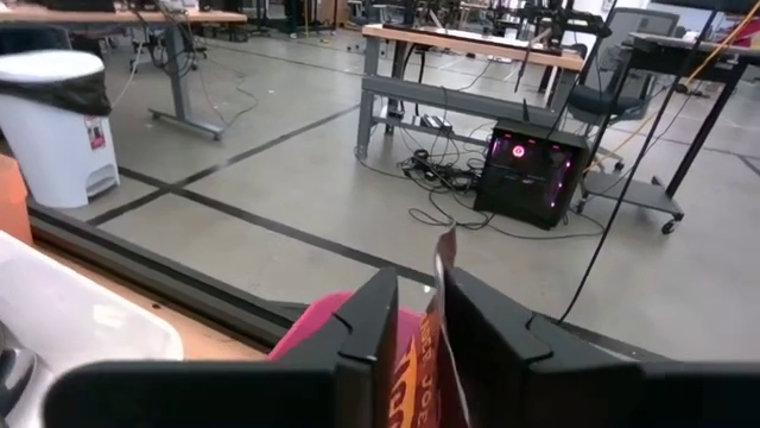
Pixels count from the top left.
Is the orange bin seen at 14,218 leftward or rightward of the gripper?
left
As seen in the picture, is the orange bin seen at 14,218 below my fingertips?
no
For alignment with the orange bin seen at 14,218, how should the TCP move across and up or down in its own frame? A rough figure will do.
left 24cm / down 3cm
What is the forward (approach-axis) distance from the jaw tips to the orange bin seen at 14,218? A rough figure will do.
approx. 12cm
